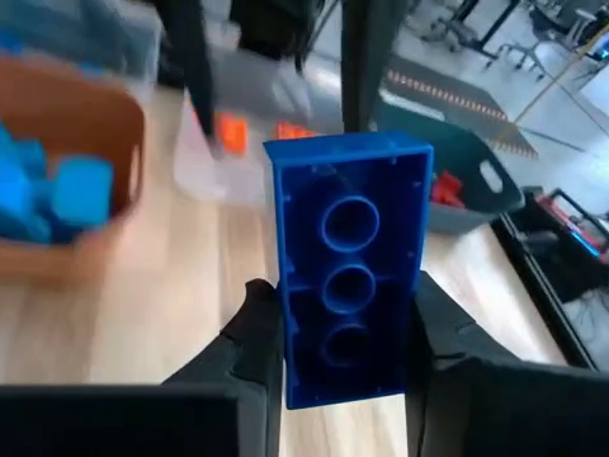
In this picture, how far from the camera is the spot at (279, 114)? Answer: 0.493 m
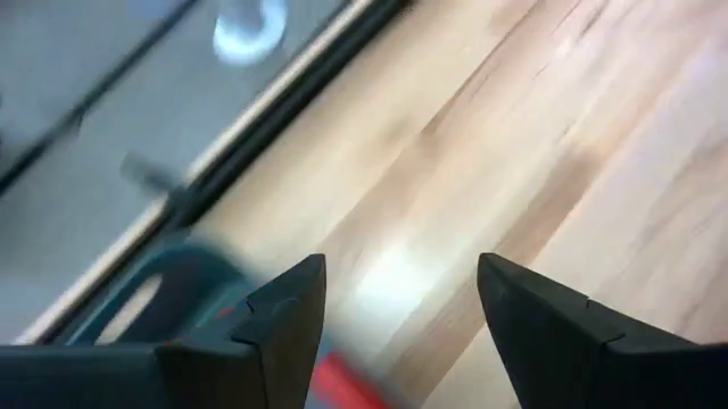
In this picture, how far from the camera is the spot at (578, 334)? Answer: 0.063 m
